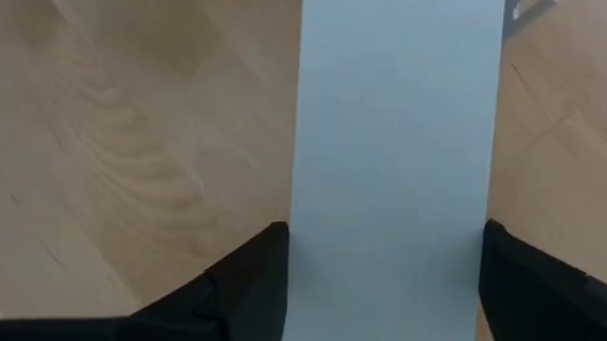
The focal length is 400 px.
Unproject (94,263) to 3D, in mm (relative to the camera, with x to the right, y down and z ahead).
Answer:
(-79, 36, 160)

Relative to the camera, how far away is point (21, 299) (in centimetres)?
16.2

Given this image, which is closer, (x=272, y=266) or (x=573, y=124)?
(x=272, y=266)

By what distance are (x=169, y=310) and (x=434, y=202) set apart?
0.07 meters

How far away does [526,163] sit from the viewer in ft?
0.50

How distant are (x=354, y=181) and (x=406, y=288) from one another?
1.28 inches

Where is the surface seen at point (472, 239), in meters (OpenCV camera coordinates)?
(0.046, 0.019, 0.105)

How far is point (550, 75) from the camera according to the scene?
15.4 centimetres

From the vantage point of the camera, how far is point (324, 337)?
0.346 ft

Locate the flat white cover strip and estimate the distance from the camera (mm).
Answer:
(394, 135), 107 mm

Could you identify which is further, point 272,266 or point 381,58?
point 381,58

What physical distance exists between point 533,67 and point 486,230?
0.10 meters

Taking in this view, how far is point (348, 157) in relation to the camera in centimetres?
10.8

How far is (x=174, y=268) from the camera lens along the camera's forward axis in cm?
15.7

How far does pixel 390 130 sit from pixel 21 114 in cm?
14.6

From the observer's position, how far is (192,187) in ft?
0.52

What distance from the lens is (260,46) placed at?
15.8 cm

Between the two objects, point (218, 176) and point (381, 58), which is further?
point (218, 176)
